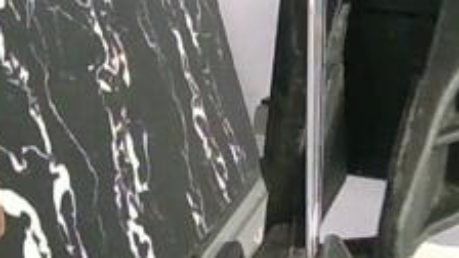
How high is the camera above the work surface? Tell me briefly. The camera is 23.3 cm above the work surface.
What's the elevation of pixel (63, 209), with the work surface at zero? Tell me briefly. Pixel (63, 209) is 0.0 cm above the work surface.
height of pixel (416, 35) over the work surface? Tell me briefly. Pixel (416, 35) is 21.1 cm above the work surface.
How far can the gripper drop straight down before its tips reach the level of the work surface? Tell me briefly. The fingertips are 19.2 cm off the work surface.
